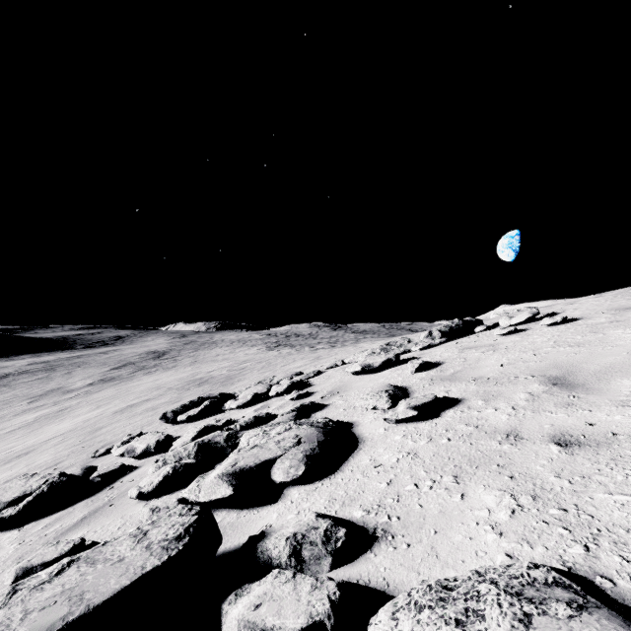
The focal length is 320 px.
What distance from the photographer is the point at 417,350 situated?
8836 millimetres

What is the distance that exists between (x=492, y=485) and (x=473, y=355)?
4336 millimetres

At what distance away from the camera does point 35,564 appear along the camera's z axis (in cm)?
295

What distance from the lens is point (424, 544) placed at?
5.99 ft

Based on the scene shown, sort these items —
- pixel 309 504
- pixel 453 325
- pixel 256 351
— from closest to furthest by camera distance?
pixel 309 504
pixel 453 325
pixel 256 351

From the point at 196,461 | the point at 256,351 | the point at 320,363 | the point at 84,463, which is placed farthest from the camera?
the point at 256,351

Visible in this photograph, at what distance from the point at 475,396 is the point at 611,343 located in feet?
6.71

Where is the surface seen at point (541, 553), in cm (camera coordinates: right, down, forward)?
(110, 115, 153)

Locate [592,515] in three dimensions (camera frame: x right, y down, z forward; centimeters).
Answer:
(144, 104, 165)

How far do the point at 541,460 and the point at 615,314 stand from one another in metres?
5.45

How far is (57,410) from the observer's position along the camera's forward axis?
825 inches

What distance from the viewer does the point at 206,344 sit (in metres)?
62.6

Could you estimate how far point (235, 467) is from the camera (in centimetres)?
322

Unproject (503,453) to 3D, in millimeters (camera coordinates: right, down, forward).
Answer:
(1472, 1078, 2473)

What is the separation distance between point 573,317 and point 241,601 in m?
7.98

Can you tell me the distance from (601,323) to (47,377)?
4930 cm

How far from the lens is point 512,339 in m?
6.37

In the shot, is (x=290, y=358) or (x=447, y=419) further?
(x=290, y=358)

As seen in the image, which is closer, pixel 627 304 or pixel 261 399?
pixel 627 304

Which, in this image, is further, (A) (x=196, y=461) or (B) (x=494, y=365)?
(B) (x=494, y=365)

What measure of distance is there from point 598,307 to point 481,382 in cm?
523

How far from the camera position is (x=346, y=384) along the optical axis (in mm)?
7305

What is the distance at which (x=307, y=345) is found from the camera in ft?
147
